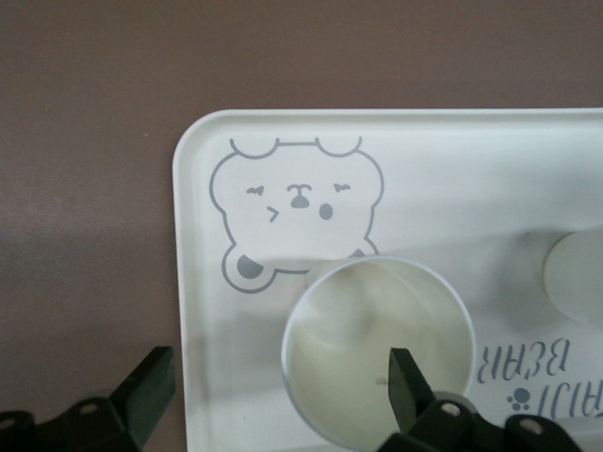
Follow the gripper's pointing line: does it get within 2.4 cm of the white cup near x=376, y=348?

No

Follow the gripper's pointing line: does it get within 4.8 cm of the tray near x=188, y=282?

No

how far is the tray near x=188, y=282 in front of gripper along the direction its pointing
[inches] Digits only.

2

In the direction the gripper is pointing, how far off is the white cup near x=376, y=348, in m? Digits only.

0.05

